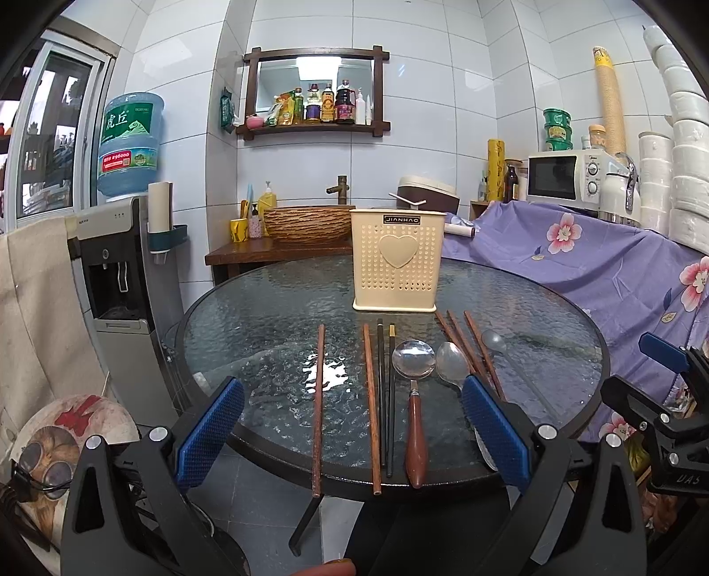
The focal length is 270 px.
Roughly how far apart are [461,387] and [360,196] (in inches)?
49.83

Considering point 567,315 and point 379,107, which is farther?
point 379,107

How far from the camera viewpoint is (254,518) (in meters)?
0.614

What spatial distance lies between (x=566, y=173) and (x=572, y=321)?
817 millimetres

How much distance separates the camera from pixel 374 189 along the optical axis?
1342 millimetres

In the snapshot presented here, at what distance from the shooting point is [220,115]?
87.0cm

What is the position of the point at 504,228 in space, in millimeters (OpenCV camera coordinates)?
(661, -305, 1041)

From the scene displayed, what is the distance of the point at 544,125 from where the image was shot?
33.96 inches

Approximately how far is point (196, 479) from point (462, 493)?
0.175m

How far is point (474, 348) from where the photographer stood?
0.318m

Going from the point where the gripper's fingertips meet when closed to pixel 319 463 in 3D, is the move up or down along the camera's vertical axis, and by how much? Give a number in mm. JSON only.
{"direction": "down", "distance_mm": 80}

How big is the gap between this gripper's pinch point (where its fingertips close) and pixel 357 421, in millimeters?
106

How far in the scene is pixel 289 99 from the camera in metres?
1.045

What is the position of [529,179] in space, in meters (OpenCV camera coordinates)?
(0.833, -0.563, 1.008)

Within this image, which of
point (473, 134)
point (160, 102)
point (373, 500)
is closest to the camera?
point (373, 500)

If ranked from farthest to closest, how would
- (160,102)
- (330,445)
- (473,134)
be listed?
(473,134) > (160,102) > (330,445)

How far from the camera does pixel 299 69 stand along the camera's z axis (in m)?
1.057

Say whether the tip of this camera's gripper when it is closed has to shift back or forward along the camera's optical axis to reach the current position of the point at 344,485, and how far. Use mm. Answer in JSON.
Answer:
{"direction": "forward", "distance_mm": 23}

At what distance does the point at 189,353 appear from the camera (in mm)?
300

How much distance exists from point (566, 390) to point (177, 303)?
122.7cm

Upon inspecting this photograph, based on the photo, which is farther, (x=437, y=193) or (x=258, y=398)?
(x=437, y=193)

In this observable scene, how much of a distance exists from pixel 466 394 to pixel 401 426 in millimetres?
120

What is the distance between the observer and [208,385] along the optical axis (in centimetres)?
24.5

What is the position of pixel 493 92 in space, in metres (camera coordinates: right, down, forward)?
(0.874, -1.288, 1.167)

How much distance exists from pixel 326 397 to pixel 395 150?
1379mm

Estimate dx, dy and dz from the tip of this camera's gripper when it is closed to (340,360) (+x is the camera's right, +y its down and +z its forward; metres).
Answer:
(-0.015, 0.036, 0.172)

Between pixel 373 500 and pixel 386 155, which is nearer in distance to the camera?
pixel 373 500
